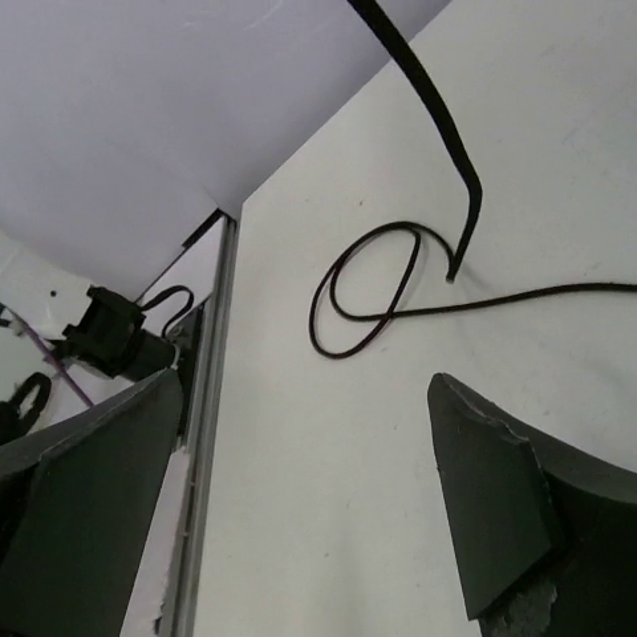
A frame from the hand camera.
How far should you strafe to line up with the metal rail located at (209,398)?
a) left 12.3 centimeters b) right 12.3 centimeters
a)
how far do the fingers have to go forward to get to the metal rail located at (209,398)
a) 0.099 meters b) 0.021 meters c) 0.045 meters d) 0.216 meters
d)
